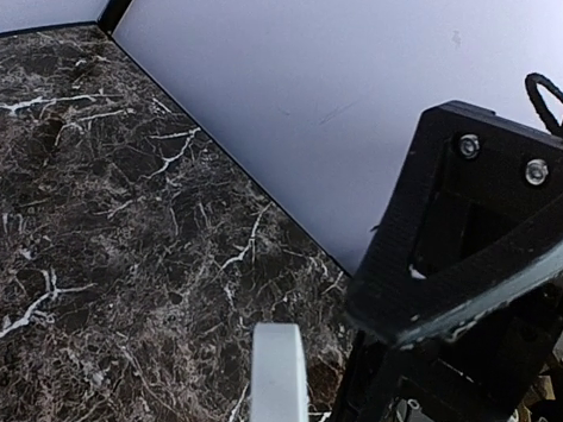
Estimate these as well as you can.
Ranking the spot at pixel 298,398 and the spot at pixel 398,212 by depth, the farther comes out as the spot at pixel 398,212.
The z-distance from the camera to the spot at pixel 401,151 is 26 inches.
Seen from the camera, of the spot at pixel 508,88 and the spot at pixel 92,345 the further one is the spot at pixel 508,88.
